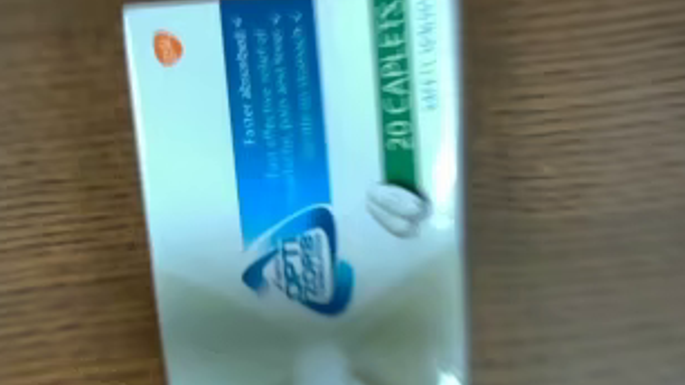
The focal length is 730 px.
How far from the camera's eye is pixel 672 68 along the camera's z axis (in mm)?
152

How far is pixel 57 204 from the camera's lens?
138mm

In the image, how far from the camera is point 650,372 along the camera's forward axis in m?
0.161

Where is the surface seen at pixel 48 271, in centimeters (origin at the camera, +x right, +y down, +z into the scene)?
(-5.8, 1.6, 14.0)

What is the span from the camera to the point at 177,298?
122mm

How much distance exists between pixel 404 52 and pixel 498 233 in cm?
5.1

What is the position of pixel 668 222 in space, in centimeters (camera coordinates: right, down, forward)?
(6.8, 0.6, 15.7)

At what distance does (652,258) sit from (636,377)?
0.086ft

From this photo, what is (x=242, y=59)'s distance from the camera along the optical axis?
0.381 feet

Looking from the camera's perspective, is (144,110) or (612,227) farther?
(612,227)

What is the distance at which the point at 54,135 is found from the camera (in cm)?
13.7

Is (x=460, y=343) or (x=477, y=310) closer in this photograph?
(x=460, y=343)

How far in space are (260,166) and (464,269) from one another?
0.180 ft

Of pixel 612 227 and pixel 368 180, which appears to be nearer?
pixel 368 180

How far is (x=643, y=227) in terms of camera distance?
156mm

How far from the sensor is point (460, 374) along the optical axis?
0.433 feet

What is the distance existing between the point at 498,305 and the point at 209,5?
0.086 metres

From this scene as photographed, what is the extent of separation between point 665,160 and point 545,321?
0.042 m

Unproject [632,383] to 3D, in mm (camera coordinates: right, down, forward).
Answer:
(62, 41, 161)

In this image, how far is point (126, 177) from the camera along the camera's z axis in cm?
14.0

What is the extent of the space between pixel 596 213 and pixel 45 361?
4.59 inches
